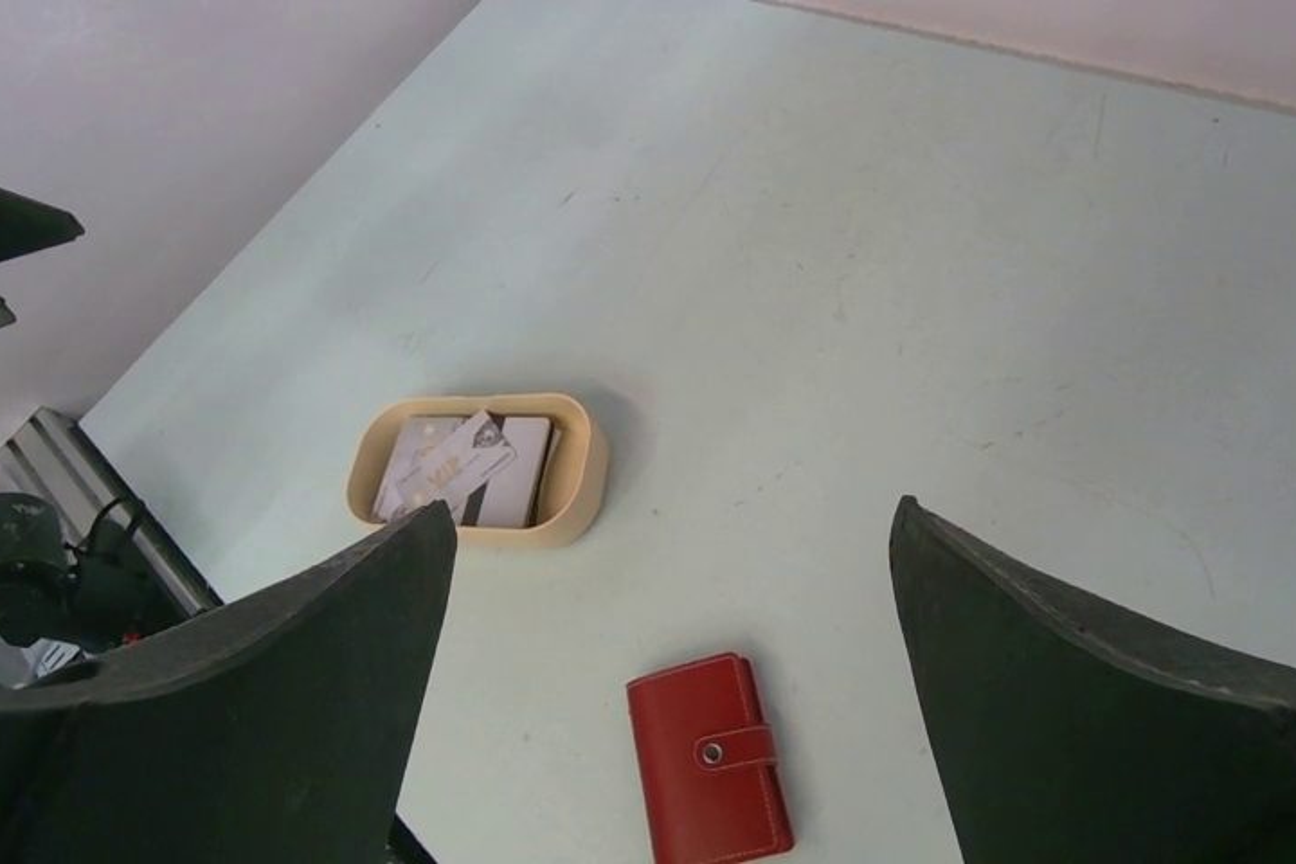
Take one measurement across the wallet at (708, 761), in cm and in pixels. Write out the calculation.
True size ≈ 7.5 cm
Edge pixels: (641, 775), (774, 749)
Size in pixels = sqrt((774 - 641)^2 + (775 - 749)^2) = 136 px
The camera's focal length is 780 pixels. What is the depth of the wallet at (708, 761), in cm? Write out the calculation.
Depth = focal length * true size / size in pixels = 780 * 7.5 / 136 = 43.0 cm
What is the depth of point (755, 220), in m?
0.610
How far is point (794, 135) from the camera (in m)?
0.639
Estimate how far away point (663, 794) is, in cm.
41.4
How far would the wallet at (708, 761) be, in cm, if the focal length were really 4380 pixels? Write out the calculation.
Depth = focal length * true size / size in pixels = 4380 * 7.5 / 136 = 241.5 cm
